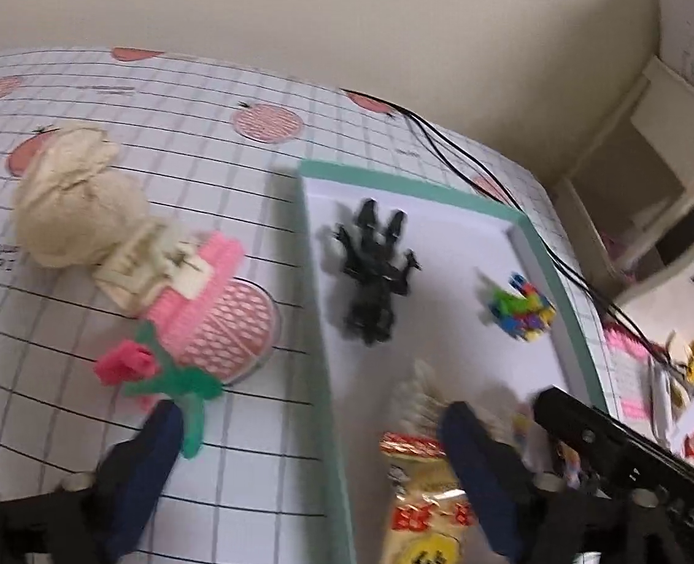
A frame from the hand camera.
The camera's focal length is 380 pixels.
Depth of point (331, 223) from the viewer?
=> 26.7 cm.
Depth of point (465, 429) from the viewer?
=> 9.4 cm.
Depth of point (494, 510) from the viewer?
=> 7.2 cm.
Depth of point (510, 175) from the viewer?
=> 45.2 cm.
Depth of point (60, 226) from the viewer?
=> 15.7 cm.
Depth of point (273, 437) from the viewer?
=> 17.2 cm.
